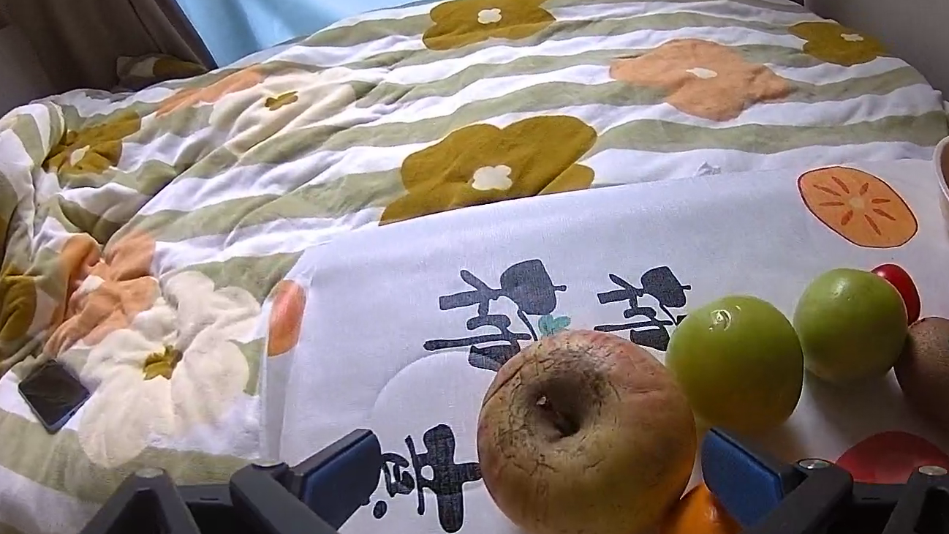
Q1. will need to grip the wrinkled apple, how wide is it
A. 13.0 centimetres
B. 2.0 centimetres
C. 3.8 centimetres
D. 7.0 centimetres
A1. D.

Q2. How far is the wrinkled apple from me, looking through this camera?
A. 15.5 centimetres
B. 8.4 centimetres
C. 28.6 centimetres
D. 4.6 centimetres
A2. A.

